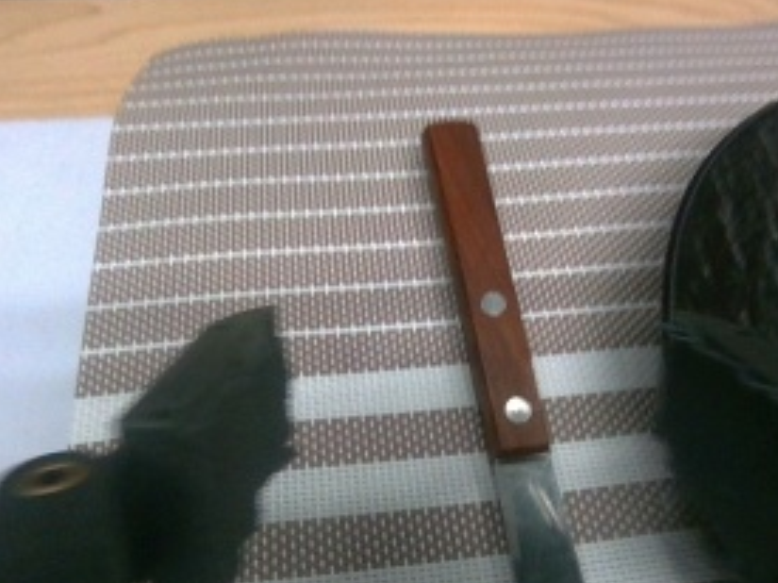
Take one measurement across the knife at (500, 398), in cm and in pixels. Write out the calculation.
Physical size ~ 1.3 cm
Endpoints: (479, 403), (537, 391)
Size in pixels = sqrt((537 - 479)**2 + (403 - 391)**2) = 59 px
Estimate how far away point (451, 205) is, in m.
0.163
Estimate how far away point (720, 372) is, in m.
0.083
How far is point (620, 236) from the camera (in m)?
0.174
